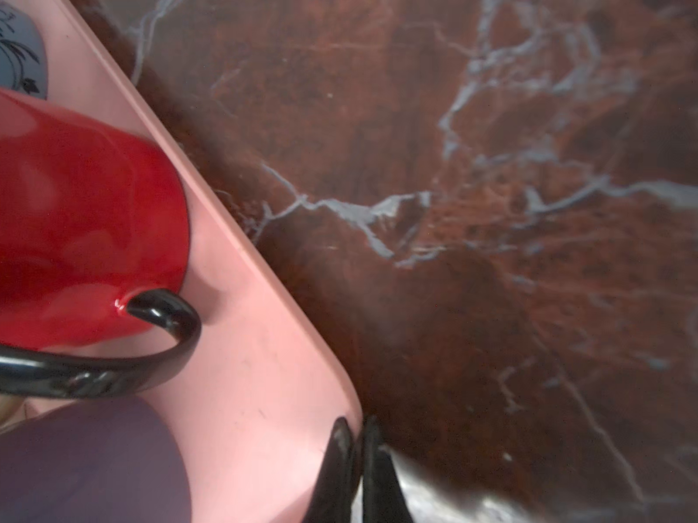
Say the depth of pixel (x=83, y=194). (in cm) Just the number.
8.7
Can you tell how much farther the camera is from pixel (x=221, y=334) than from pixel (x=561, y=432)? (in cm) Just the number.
3.3
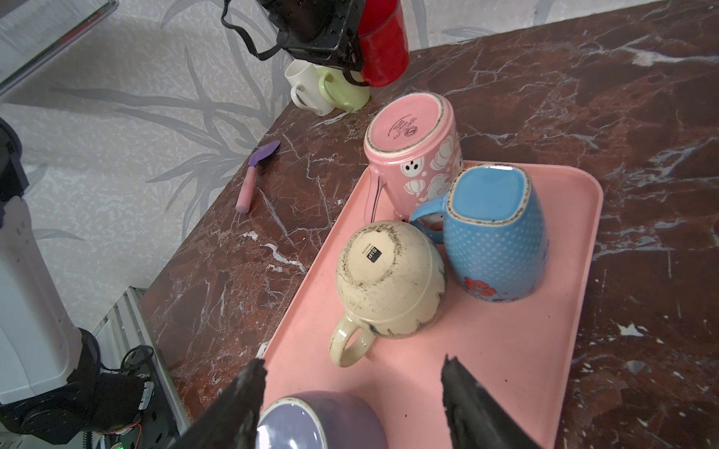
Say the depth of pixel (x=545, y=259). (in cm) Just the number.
19.7
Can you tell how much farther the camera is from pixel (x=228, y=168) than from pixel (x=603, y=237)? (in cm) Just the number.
48.4
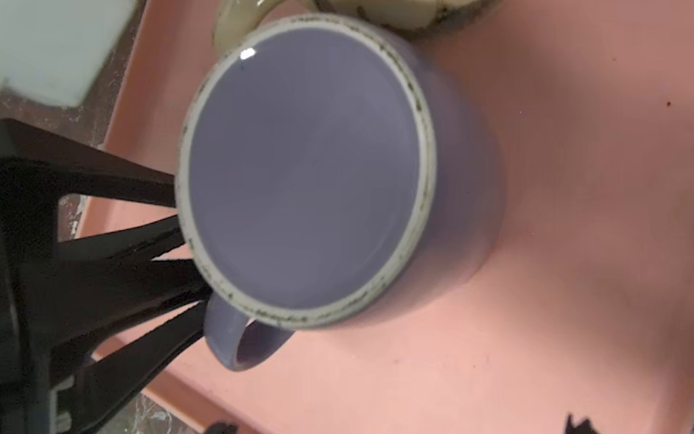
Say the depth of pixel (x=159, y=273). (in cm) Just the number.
15.3
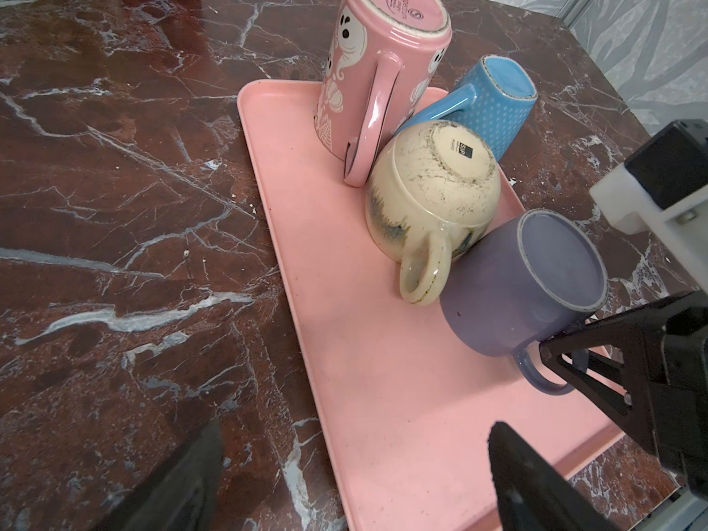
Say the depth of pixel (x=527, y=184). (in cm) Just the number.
38.1
